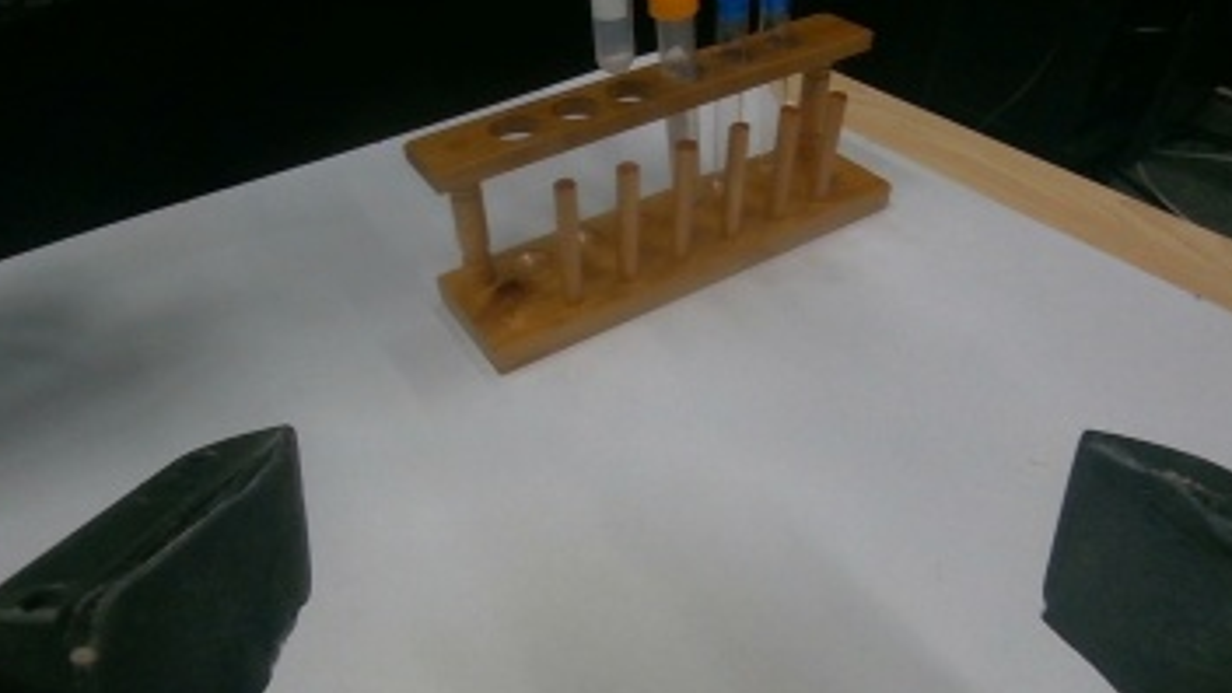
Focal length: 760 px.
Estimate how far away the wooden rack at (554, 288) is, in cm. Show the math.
Physical size ≈ 19.4 cm
Edge pixels: (462, 254), (837, 129)
Size in the image = √((837 − 462)² + (254 − 129)²) = 395 px
Distance from the camera = focal length × physical size ÷ size in the image = 760 × 19.4 ÷ 395 = 37.3 cm
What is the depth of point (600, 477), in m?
0.298
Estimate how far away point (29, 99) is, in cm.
74.9
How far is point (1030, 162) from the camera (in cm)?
48.7
